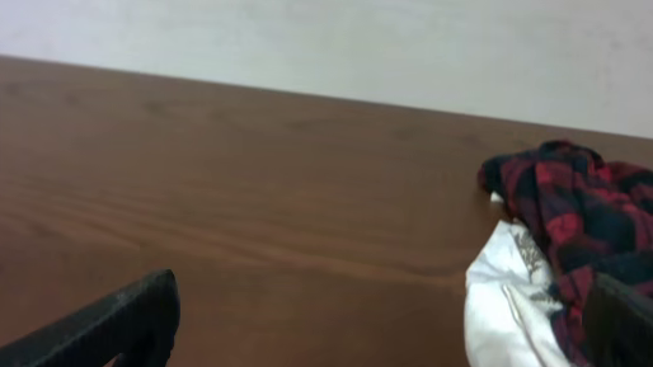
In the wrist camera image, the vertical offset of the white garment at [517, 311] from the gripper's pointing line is 14 cm down.
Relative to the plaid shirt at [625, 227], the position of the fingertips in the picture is lower.
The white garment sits 28 cm from the camera.
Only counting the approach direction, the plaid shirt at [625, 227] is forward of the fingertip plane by 17 cm.
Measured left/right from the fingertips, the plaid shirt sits 17 cm right.
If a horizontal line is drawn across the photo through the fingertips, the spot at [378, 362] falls below it.
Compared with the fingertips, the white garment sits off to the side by 9 cm right.
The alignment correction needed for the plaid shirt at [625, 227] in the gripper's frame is 17 cm right and 10 cm down.
